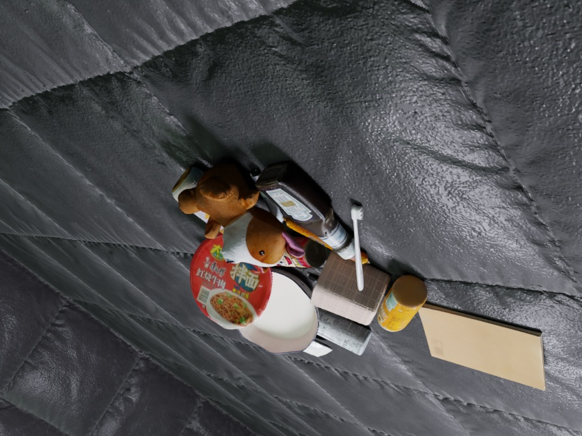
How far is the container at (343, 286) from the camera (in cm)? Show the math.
Edges: (318, 276), (382, 301)
Real size ~ 11.7 cm
Apparent size = sqrt((382 - 318)**2 + (301 - 276)**2) = 69 px
Focal length ~ 630 px
Distance = focal length * real size / apparent size = 630 * 11.7 / 69 = 106.8 cm
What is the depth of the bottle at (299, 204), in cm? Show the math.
Edges: (265, 167), (353, 256)
Real size ~ 19.3 cm
Apparent size = sqrt((353 - 265)**2 + (256 - 167)**2) = 125 px
Distance = focal length * real size / apparent size = 630 * 19.3 / 125 = 97.3 cm
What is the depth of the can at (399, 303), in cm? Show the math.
Edges: (418, 277), (386, 330)
Real size ~ 10.6 cm
Apparent size = sqrt((418 - 386)**2 + (330 - 277)**2) = 62 px
Distance = focal length * real size / apparent size = 630 * 10.6 / 62 = 107.7 cm
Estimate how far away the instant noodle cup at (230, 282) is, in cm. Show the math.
Edges: (191, 260), (265, 309)
Real size ~ 17.5 cm
Apparent size = sqrt((265 - 191)**2 + (309 - 260)**2) = 89 px
Distance = focal length * real size / apparent size = 630 * 17.5 / 89 = 123.9 cm
